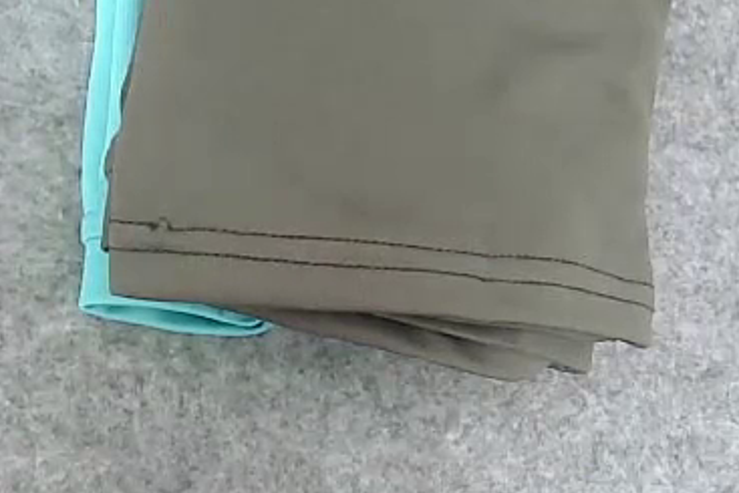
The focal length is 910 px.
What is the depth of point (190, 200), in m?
0.220
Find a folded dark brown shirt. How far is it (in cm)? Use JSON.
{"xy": [393, 81], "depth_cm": 24.0}
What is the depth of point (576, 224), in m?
0.248
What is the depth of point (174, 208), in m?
0.219
